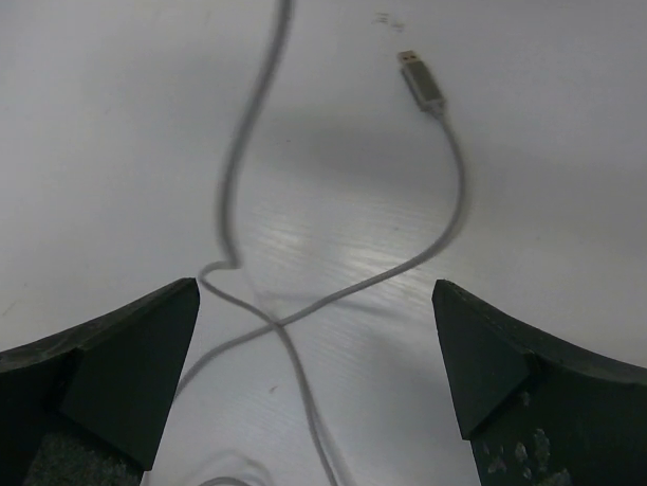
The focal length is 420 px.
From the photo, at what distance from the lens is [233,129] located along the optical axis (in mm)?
335

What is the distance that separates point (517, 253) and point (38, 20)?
1.827 feet

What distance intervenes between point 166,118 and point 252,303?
189mm

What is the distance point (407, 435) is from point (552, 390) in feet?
0.646

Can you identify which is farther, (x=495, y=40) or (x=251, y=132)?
(x=251, y=132)

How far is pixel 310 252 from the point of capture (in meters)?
0.290

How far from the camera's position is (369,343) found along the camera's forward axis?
0.263m

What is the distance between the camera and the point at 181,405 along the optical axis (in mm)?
307

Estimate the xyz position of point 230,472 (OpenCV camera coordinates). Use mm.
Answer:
(-63, 156, 283)

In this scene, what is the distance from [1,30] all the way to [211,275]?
1.455 ft

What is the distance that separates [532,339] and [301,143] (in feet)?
0.809

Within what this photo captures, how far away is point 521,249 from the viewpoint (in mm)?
240

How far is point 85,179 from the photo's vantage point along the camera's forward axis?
0.390 meters

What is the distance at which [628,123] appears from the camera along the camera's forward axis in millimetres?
231

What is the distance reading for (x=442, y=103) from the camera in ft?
0.893

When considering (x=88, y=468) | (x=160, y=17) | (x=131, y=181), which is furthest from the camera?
(x=160, y=17)

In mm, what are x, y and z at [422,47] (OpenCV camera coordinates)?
(69, -138, 287)

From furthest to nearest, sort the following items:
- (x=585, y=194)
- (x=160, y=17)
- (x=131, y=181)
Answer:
(x=160, y=17), (x=131, y=181), (x=585, y=194)

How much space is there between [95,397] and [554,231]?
0.776ft

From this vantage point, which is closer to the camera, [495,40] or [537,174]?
[537,174]

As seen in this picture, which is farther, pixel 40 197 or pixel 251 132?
pixel 40 197

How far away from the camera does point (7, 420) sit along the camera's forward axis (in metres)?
0.064

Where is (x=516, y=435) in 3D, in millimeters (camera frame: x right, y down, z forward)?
(39, 39, 83)
